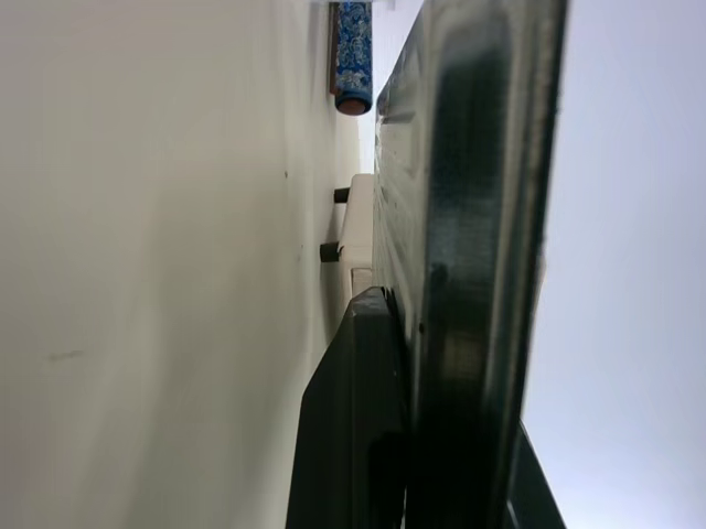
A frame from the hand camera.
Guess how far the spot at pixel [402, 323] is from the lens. 6.9 centimeters.
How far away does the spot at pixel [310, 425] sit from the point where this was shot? Depth: 6.3 centimeters.
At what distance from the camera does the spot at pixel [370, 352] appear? Estimated at 6.8 centimeters.
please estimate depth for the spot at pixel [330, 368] Maybe 6.8 centimeters.
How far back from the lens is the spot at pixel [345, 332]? Close to 7.3 centimeters.
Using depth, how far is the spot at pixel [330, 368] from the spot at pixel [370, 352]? approx 0.7 centimeters
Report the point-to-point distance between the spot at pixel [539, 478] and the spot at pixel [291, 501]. It's about 3.9 centimeters.
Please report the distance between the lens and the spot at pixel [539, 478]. Around 6.8 centimeters.
